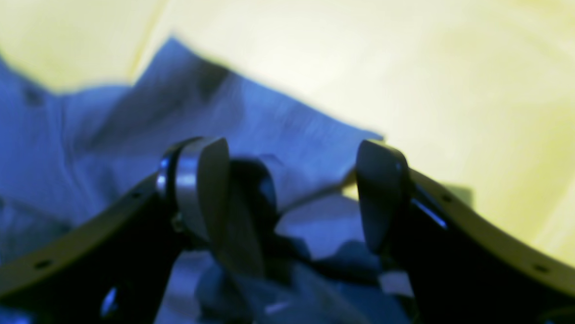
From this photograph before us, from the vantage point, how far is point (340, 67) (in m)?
0.15

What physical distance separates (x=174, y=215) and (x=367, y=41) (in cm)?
13.1

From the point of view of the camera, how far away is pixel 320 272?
130mm

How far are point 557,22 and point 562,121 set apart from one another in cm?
4.8

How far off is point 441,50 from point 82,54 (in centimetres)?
22.6

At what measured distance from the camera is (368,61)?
0.484 ft

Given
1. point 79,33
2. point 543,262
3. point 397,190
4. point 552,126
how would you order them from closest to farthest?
1. point 543,262
2. point 397,190
3. point 552,126
4. point 79,33

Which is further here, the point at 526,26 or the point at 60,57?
the point at 60,57

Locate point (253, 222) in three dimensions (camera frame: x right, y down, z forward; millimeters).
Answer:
(-17, 30, 135)

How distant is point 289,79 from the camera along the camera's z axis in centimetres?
15.6

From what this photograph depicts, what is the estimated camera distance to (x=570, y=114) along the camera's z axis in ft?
0.41

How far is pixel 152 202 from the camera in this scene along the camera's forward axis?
0.250ft

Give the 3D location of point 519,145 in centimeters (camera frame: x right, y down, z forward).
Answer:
(11.3, -0.8, 13.0)

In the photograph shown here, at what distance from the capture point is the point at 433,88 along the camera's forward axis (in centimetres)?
14.0

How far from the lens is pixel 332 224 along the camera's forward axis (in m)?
0.13

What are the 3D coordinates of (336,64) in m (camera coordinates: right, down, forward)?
(0.027, -0.054, 0.151)

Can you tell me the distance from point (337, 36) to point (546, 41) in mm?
101

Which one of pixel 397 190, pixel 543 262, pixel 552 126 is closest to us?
pixel 543 262

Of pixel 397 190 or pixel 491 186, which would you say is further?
pixel 491 186

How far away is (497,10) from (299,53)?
10.1 centimetres

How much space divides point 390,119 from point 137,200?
4.87 inches

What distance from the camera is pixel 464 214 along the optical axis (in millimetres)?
68

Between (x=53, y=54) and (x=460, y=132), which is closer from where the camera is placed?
(x=460, y=132)
